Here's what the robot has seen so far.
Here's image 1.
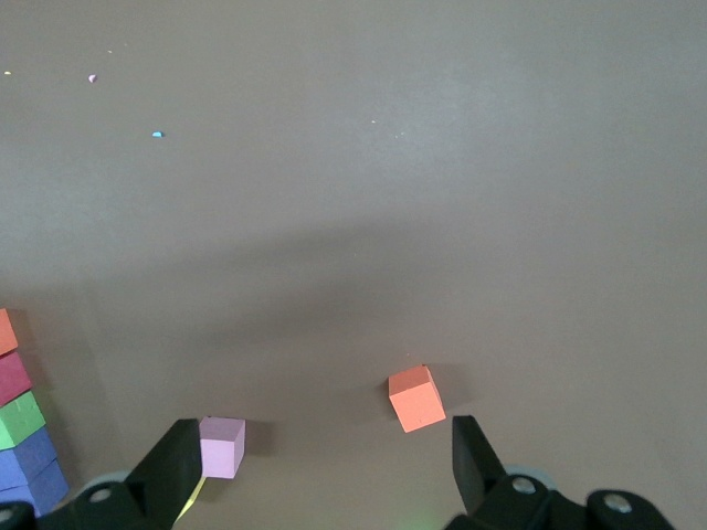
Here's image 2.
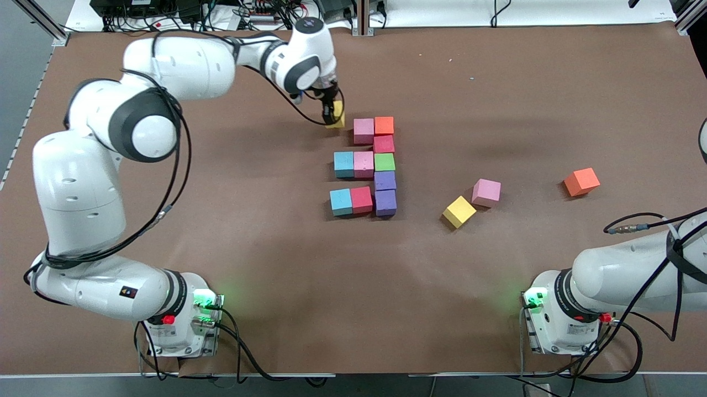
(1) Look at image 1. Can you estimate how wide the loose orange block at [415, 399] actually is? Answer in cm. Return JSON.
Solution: {"estimate_cm": 6.3}
